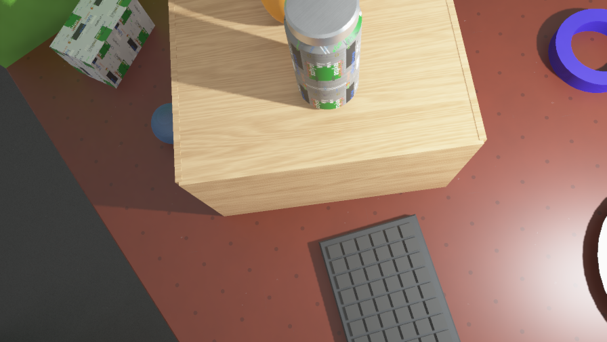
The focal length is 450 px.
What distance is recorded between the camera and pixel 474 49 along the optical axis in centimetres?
65.1

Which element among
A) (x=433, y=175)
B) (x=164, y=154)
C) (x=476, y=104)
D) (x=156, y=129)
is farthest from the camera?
(x=164, y=154)

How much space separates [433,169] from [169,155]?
36.6 centimetres

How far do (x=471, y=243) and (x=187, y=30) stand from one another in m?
0.429

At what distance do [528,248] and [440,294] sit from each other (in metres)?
0.128

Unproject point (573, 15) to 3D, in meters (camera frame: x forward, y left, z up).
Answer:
(0.625, -0.371, 0.213)

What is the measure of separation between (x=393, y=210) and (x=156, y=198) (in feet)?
1.069

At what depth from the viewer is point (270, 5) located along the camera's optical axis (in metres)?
0.442

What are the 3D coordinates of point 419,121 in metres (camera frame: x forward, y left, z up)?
(0.446, -0.113, 0.049)

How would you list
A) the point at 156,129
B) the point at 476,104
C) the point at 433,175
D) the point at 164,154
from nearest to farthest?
the point at 476,104 → the point at 433,175 → the point at 156,129 → the point at 164,154

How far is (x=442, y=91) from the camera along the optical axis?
0.453 metres

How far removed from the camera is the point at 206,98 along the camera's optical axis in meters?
0.474

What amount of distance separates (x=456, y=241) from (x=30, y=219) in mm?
1311

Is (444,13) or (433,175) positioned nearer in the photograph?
(444,13)

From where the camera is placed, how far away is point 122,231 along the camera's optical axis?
625 mm

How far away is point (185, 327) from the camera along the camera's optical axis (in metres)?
0.583

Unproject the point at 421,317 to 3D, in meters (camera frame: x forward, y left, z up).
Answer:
(0.548, -0.142, -0.176)

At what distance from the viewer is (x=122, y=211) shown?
634 mm

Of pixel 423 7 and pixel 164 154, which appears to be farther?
pixel 164 154

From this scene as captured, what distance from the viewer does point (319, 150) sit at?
1.468 ft

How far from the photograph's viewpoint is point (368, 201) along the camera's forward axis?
0.606 metres

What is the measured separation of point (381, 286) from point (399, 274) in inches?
1.06

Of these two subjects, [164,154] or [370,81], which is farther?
[164,154]
